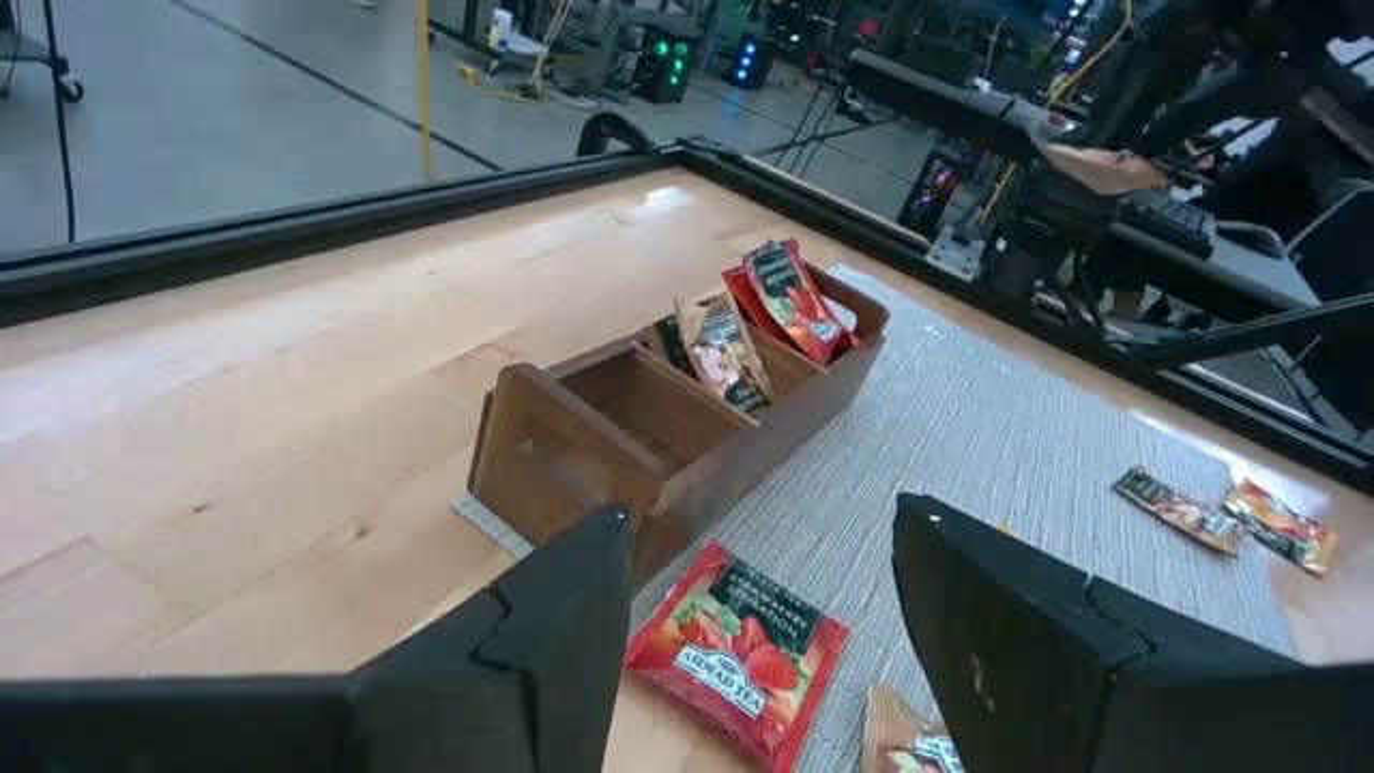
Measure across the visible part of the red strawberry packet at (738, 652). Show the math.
Actual span ≈ 6.6 cm
Edge pixels: (662, 603), (819, 705)
Span in the image = √((819 - 662)² + (705 - 603)²) = 187 px
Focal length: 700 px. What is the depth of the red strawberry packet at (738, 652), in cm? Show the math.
Depth = focal length × actual span / span in the image = 700 × 6.6 / 187 = 24.7 cm
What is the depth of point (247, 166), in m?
2.264
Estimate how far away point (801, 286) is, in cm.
39.7
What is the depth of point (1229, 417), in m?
0.643
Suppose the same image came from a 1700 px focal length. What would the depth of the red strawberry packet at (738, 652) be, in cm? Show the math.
Depth = focal length × actual span / span in the image = 1700 × 6.6 / 187 = 60.0 cm
